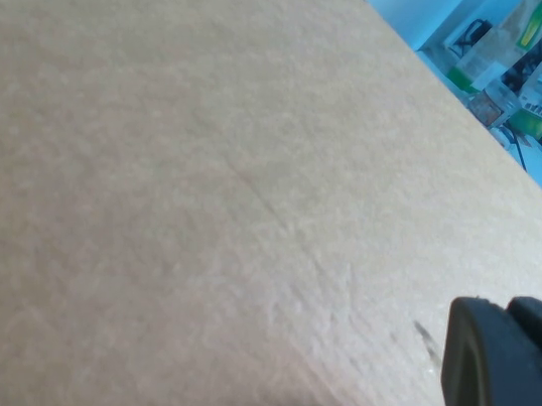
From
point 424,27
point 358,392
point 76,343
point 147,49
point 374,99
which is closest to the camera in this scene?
point 76,343

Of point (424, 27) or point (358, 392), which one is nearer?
point (358, 392)

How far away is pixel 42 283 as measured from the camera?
12.0cm

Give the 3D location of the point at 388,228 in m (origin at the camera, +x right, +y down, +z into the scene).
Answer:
(0.038, 0.008, 0.199)

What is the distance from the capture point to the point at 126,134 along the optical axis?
0.514 feet

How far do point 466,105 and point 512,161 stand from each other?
36.62 inches

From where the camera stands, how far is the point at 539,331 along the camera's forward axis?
100mm

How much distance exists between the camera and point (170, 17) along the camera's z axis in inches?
7.88

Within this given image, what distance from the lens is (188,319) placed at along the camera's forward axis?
0.438ft

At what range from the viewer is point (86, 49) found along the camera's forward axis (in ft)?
0.549

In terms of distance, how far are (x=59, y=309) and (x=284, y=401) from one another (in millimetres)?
53

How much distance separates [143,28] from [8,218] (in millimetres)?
86

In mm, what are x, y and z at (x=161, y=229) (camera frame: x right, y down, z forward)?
(-26, 6, 145)

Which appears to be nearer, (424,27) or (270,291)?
(270,291)

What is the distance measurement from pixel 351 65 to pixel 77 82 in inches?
5.17

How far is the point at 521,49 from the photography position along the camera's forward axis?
3.875 feet

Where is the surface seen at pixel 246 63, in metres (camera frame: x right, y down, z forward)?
(-0.008, -0.048, 0.210)

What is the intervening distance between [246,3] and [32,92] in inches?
4.42

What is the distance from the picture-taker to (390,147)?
0.765 feet

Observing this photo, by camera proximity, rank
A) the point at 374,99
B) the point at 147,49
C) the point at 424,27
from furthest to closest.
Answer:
the point at 424,27 > the point at 374,99 > the point at 147,49

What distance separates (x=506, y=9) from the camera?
1.320 meters

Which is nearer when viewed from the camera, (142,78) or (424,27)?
(142,78)

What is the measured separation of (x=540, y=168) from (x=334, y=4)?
96.5 centimetres
